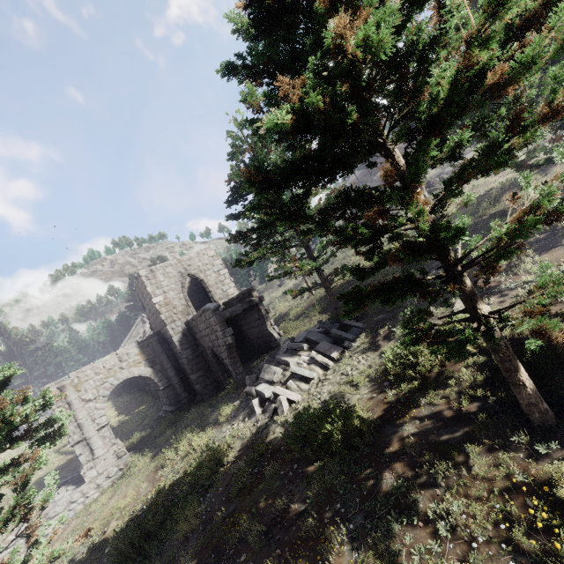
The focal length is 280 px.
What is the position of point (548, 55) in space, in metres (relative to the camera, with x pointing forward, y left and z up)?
(2.89, -2.73, 2.32)

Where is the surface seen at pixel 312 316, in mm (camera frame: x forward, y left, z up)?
(19125, -2062, -2361)

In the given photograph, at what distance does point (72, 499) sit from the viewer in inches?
596

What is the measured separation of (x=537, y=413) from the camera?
4594 millimetres

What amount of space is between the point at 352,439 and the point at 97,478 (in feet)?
55.9

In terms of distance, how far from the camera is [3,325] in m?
35.6

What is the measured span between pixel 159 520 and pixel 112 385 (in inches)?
458

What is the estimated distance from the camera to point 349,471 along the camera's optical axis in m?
5.92

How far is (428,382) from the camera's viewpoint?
23.0ft

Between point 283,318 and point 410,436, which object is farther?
point 283,318

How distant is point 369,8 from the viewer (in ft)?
12.5

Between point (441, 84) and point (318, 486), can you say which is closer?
point (441, 84)

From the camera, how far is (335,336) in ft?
40.8

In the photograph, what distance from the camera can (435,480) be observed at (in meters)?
4.85

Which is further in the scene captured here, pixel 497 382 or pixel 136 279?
pixel 136 279

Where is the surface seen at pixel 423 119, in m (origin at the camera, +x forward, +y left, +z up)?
(3.97, -1.99, 2.29)

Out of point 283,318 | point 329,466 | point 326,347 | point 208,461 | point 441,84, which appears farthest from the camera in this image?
point 283,318

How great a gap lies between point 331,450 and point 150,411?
76.9ft

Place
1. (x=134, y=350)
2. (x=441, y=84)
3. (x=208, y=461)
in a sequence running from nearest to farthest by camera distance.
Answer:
(x=441, y=84), (x=208, y=461), (x=134, y=350)

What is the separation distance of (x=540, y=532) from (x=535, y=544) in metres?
0.21

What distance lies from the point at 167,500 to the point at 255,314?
10.3 metres

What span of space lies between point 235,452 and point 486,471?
796 centimetres

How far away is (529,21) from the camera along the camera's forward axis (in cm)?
338
